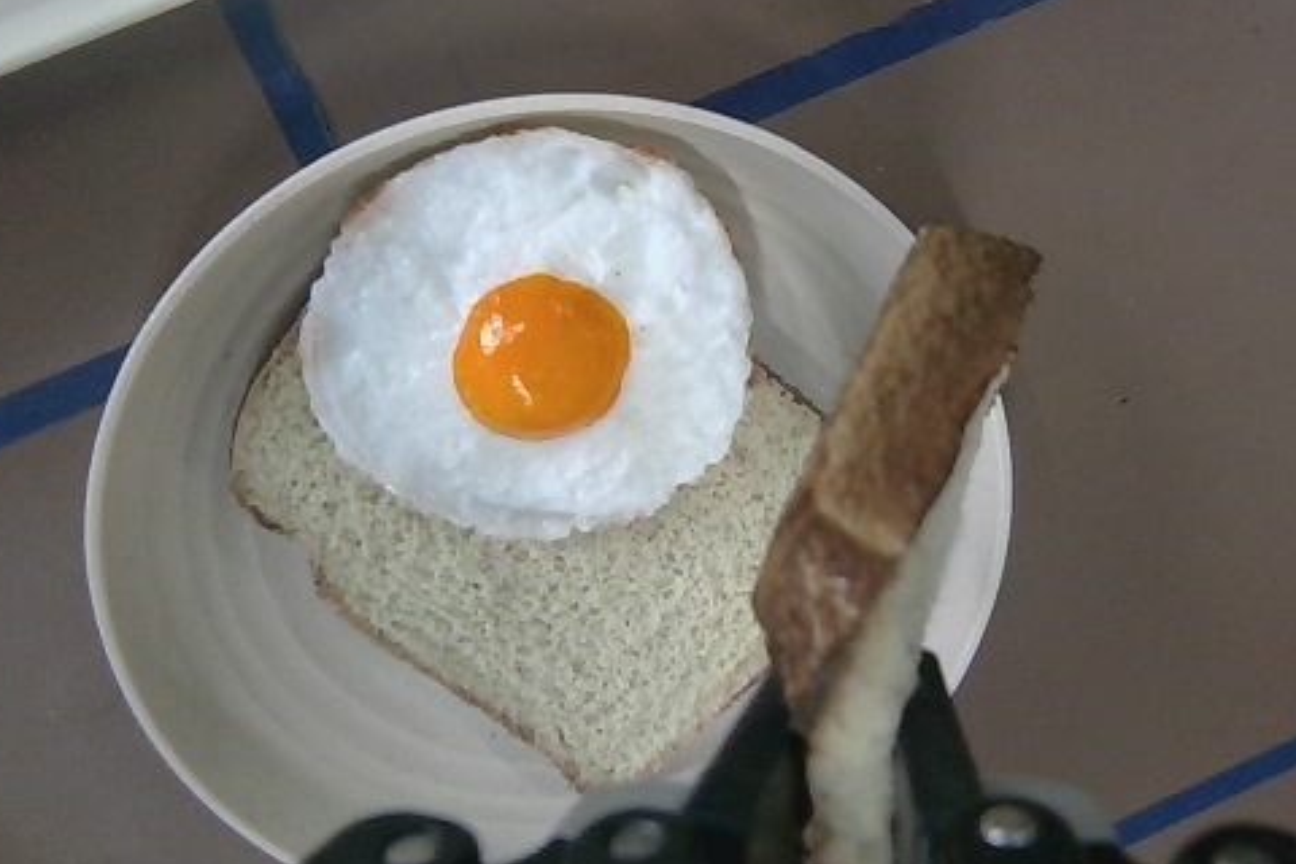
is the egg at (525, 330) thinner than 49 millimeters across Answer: No.
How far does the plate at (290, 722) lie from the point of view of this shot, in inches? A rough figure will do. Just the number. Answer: 11
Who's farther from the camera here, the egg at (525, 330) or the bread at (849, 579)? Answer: egg
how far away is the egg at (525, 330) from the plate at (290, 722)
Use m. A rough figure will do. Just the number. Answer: 0.12
